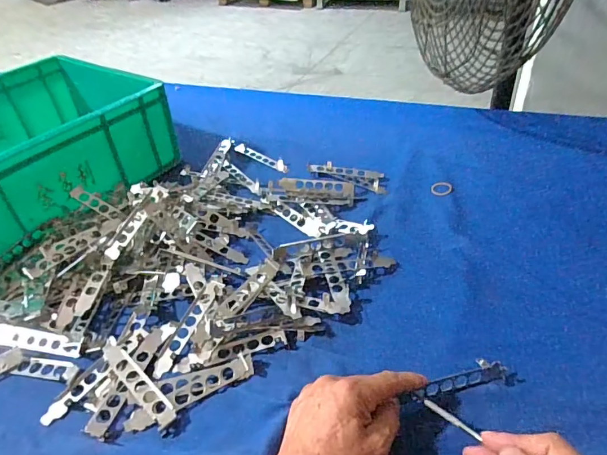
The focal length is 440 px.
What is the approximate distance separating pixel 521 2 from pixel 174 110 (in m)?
0.657

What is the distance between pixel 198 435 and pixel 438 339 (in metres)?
0.251

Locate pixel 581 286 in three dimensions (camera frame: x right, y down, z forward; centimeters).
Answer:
(31.4, 6.7, 49.1)

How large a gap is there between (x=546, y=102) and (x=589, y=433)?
3.182ft

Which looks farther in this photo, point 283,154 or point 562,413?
point 283,154

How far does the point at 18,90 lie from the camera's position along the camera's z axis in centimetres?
79.0

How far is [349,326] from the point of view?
1.566ft

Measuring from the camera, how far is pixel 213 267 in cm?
55.2

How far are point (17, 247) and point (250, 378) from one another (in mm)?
383

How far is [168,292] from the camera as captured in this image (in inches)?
20.85

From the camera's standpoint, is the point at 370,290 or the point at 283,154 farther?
the point at 283,154

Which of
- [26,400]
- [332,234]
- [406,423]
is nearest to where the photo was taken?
[406,423]

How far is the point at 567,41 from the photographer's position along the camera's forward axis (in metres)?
1.008

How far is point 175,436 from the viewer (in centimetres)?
39.9

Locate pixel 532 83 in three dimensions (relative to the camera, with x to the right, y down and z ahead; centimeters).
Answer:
(57.4, -36.0, 108.7)

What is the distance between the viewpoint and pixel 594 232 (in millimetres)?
559

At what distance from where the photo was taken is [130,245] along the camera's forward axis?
22.32 inches

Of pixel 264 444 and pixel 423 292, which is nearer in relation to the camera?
pixel 264 444

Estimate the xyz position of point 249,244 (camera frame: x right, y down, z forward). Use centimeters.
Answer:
(-7.2, 2.3, 59.4)

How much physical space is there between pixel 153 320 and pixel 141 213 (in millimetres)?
150

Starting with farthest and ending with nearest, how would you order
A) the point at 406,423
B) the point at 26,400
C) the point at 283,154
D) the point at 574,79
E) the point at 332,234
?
the point at 574,79
the point at 283,154
the point at 332,234
the point at 26,400
the point at 406,423

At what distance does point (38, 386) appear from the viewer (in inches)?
17.66

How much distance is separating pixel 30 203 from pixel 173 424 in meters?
0.377
